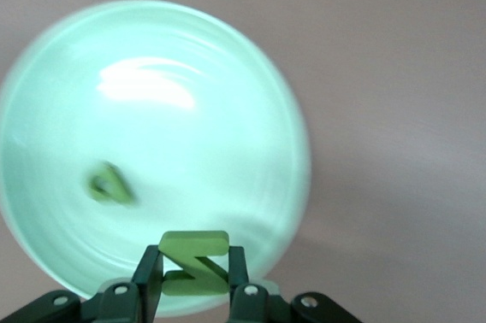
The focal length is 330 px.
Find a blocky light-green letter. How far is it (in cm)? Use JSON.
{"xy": [193, 261], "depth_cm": 14.7}
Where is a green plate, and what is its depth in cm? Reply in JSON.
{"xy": [153, 71], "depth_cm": 22.3}
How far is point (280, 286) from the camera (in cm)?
23.9
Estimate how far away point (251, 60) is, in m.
0.201
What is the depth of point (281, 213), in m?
0.209
